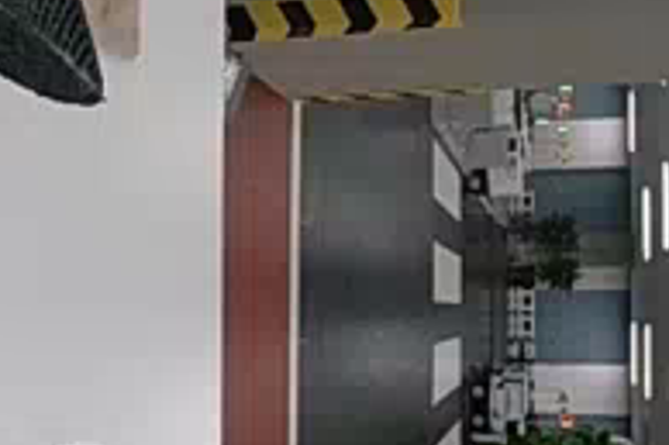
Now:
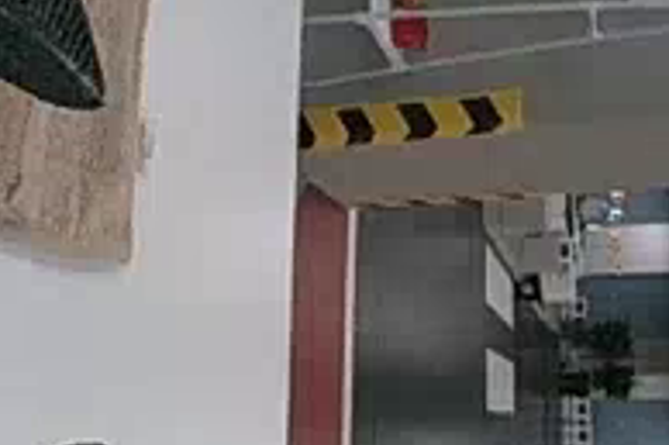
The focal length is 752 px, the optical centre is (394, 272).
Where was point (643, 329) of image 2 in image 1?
[588, 222]
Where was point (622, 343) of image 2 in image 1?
[567, 236]
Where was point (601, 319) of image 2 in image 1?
[548, 212]
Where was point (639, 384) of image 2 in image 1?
[582, 275]
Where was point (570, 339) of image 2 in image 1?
[518, 233]
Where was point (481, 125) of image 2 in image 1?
[420, 20]
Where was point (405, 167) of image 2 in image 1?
[347, 61]
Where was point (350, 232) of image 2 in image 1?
[294, 126]
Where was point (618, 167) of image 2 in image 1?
[561, 61]
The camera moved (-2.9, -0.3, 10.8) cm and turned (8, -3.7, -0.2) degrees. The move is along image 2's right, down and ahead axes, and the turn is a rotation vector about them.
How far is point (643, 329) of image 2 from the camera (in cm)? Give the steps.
Match in image 1: (588, 222)
Lens distortion: small
Corrected for the turn = (588, 222) rotated by (-8, 3.7, 0.2) degrees = (641, 328)
Disparity in x = 641 - 643 = -2 px, too small to triangulate
Estimated depth ≈ 1266.6 cm
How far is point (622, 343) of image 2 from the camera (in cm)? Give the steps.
Match in image 1: (567, 236)
Lens distortion: small
Corrected for the turn = (567, 236) rotated by (-8, 3.7, 0.2) degrees = (620, 342)
Disparity in x = 620 - 622 = -2 px, too small to triangulate
Estimated depth ≈ 1262.0 cm
